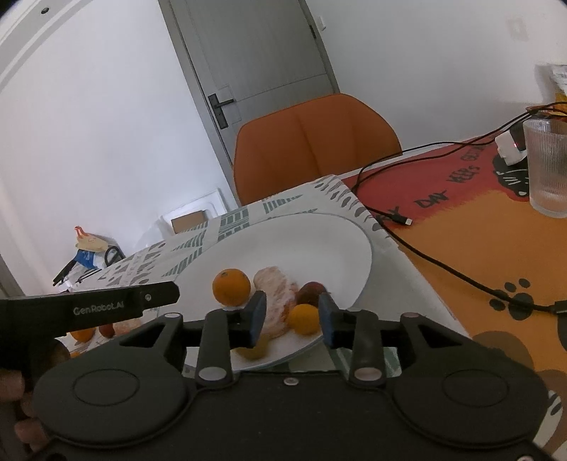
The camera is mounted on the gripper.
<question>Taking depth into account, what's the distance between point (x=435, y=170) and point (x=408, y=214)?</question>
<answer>That's roughly 5.9 in.</answer>
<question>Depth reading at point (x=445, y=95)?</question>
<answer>Looks like 26.4 in.</answer>
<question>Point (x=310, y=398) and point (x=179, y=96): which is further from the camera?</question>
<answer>My answer is point (x=179, y=96).</answer>
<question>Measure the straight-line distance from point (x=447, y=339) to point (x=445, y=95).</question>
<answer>~35.4 in</answer>
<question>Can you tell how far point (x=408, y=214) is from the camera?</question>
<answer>It's roughly 12.1 in from the lens.</answer>
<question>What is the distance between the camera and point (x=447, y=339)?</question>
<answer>2.7 in, roughly.</answer>
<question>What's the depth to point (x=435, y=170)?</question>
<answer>15.4 in, roughly.</answer>
